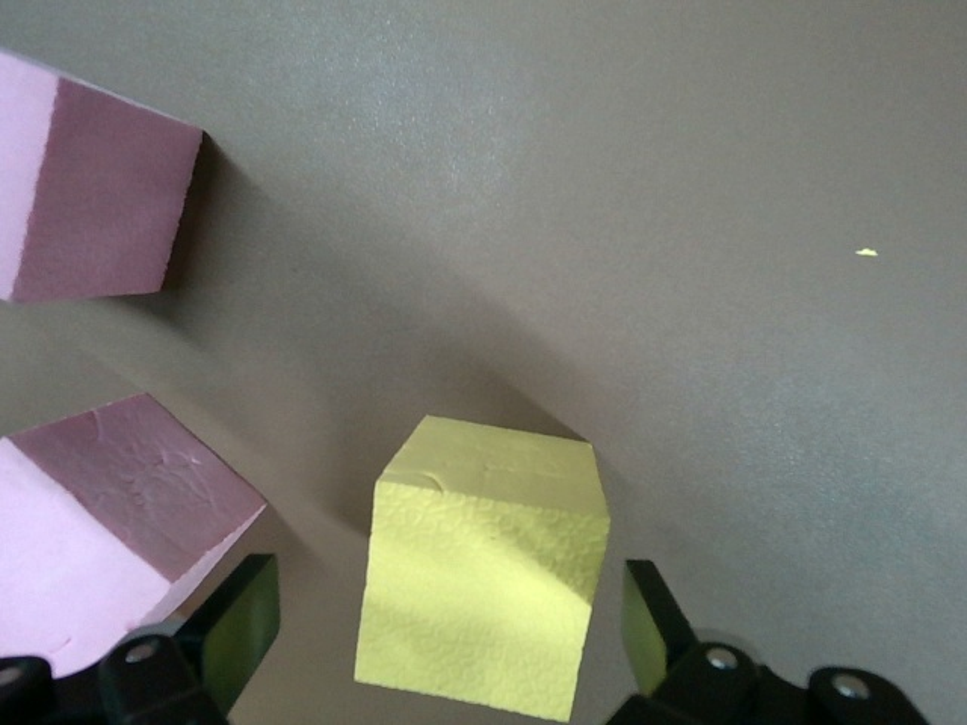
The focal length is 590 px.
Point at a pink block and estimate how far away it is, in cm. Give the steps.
Location: (95, 166)
Endpoints: (101, 91), (101, 295)
Apparent size = 295 - 91 = 204 px
Actual size ≈ 6.0 cm
Depth = focal length · actual size / apparent size = 590 · 6.0 / 204 = 17.4 cm
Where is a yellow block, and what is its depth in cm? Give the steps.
Location: (488, 542)
Endpoints: (370, 544), (594, 586)
Apparent size = √((594 - 370)² + (586 - 544)²) = 228 px
Actual size ≈ 5.8 cm
Depth = focal length · actual size / apparent size = 590 · 5.8 / 228 = 15.0 cm
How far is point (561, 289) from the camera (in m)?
0.197
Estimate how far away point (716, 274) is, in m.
0.191
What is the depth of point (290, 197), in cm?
19.9
